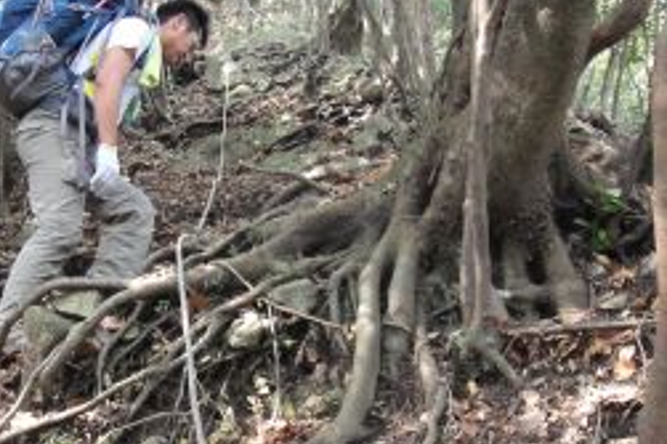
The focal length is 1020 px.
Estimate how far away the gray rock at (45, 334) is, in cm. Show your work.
Edges: (43, 304), (43, 357)
Real size ≈ 25.8 cm
Size in pixels = 357 - 304 = 53 px
Distance = focal length * real size / size in pixels = 1020 * 25.8 / 53 = 496.5 cm
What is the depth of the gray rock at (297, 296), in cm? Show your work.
Edges: (268, 296), (320, 296)
Real size ≈ 24.5 cm
Size in pixels = 320 - 268 = 52 px
Distance = focal length * real size / size in pixels = 1020 * 24.5 / 52 = 480.6 cm
